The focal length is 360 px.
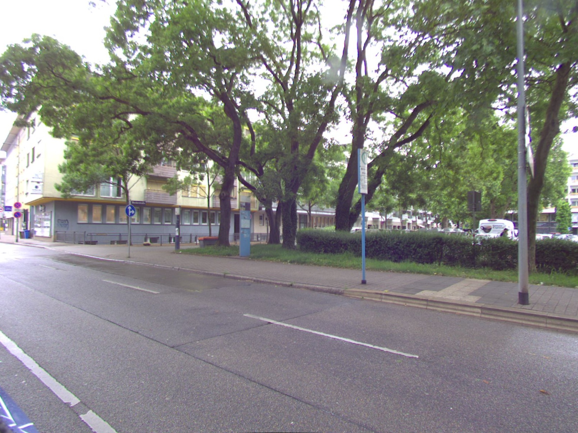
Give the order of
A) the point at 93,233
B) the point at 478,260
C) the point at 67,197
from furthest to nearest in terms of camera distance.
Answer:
the point at 93,233 > the point at 67,197 > the point at 478,260

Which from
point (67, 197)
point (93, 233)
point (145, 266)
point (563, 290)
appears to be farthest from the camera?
point (93, 233)

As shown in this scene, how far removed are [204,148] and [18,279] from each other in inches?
453

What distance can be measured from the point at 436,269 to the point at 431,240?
83.1 inches

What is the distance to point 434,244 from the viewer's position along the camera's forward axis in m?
13.6

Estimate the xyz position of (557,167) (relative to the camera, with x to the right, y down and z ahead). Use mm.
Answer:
(35263, -6279, 47997)

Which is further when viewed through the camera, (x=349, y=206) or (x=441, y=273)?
(x=349, y=206)

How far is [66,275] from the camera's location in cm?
1119

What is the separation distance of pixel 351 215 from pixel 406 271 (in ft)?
35.7

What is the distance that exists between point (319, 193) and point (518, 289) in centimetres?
2645

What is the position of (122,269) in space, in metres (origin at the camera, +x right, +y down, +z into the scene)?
(-6.29, 1.94, 13.49)

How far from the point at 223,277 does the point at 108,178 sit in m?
22.6

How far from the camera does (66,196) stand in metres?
27.5

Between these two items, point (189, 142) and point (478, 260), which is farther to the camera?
point (189, 142)

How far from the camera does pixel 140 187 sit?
37.0 meters

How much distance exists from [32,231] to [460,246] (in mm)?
43328

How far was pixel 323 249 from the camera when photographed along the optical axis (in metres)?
16.7

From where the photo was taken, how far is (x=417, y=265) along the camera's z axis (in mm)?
11648

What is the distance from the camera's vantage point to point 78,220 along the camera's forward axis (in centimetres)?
3332

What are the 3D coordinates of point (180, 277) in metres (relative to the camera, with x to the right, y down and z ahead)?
(-3.38, 1.86, 11.22)

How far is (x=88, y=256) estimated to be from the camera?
19.5 meters

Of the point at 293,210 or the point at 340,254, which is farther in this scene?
the point at 293,210

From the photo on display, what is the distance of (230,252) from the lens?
17835 millimetres
